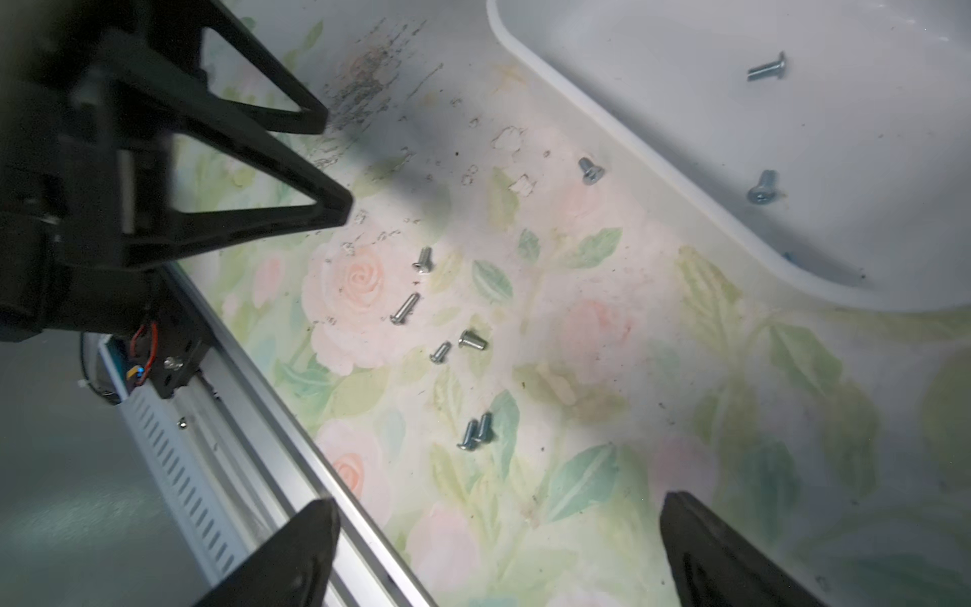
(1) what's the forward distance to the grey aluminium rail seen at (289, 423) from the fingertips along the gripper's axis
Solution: ~0.14 meters.
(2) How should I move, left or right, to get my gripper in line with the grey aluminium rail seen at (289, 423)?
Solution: Left.
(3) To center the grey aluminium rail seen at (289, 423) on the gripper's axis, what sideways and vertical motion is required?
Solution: Left: 0.16 meters / down: 0.11 meters.
